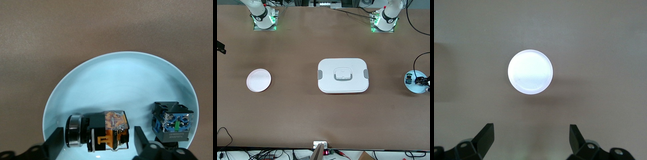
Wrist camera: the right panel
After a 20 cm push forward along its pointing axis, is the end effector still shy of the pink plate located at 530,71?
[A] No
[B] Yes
[B]
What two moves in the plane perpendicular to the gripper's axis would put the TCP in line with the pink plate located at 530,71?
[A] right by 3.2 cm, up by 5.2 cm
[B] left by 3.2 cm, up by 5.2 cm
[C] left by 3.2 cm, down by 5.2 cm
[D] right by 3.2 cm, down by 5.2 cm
[B]
